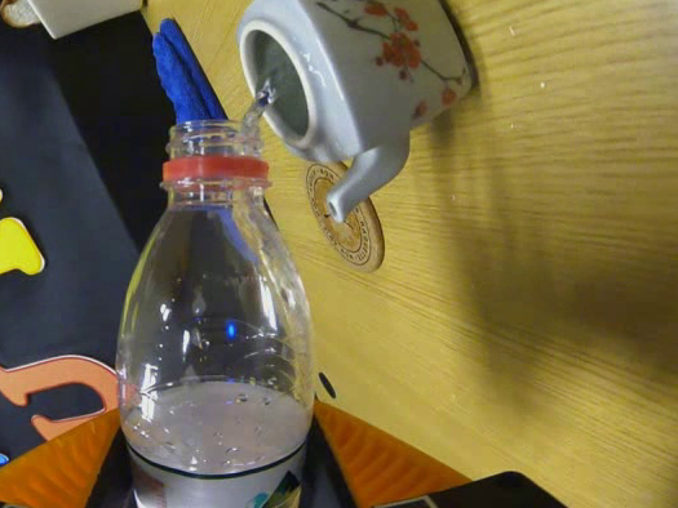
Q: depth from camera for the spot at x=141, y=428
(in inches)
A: About 3.4 inches from the camera.
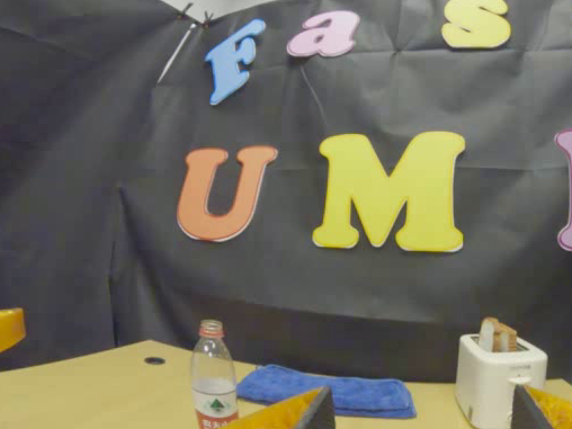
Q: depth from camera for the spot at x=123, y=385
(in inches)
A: About 27.8 inches from the camera.
